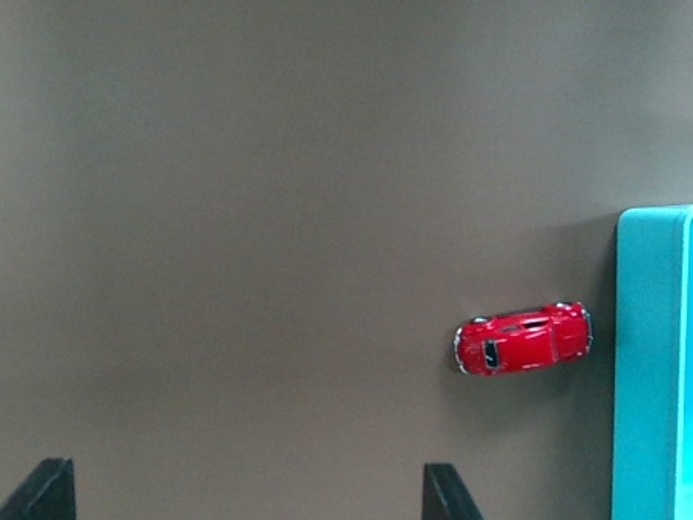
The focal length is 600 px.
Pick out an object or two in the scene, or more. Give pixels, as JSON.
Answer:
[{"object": "blue box", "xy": [650, 382]}, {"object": "red beetle toy", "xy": [523, 336]}]

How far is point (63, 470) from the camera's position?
13.9cm

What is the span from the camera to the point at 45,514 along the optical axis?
127 mm

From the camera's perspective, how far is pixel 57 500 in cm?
13.4

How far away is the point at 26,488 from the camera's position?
0.413ft
